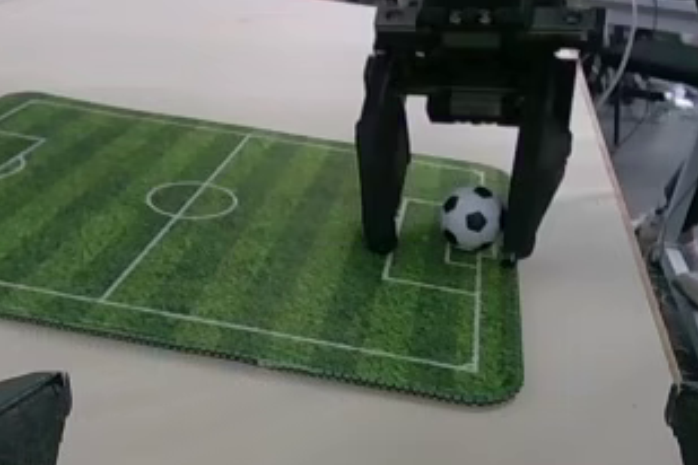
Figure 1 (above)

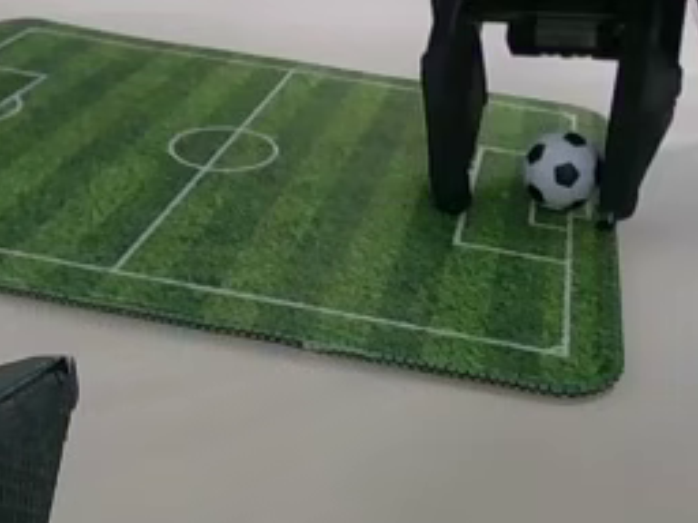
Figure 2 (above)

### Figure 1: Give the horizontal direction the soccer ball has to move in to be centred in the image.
left

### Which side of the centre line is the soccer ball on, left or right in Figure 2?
right

